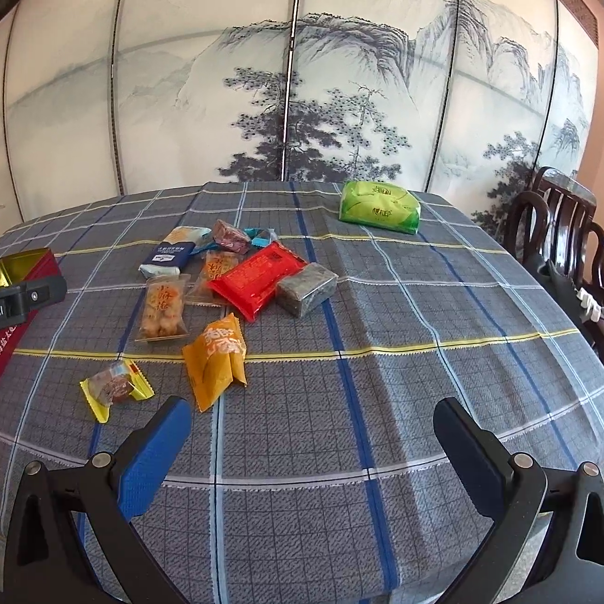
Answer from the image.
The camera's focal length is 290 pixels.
Measured in real life, the narrower of the dark wrapped block at pixel (307, 288) and the green bag at pixel (380, 207) is the dark wrapped block.
the depth move for the small yellow-edged candy at pixel (115, 384) to reach the red snack packet at pixel (257, 277), relative to the camera, is farther
In this photo, the way the small yellow-edged candy at pixel (115, 384) must go, left or right, to reach the orange pouch at pixel (216, 360) is right.
The direction the navy-and-white packet at pixel (173, 251) must move sideways to be horizontally centred in the image is right.
Measured against the dark wrapped block at pixel (307, 288), the small yellow-edged candy at pixel (115, 384) falls to the left in the image.
the depth move for the red snack packet at pixel (257, 277) to reach the painted folding screen at pixel (311, 93), relative to the camera, is farther
